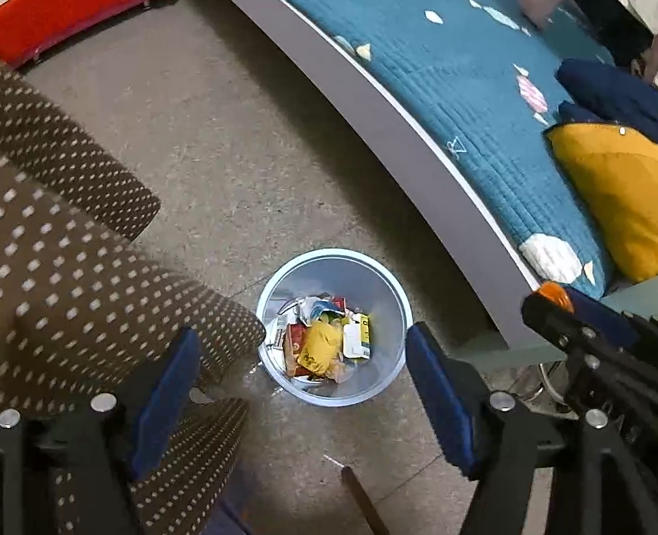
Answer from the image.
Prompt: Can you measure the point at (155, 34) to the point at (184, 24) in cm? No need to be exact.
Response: 12 centimeters

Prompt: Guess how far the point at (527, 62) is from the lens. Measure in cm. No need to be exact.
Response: 59 centimeters

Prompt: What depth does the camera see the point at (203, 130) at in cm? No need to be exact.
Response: 88 centimeters

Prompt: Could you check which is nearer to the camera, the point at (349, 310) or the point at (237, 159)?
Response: the point at (349, 310)

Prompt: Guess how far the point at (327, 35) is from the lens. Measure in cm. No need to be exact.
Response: 53 centimeters

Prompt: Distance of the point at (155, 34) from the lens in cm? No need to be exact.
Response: 97 centimeters

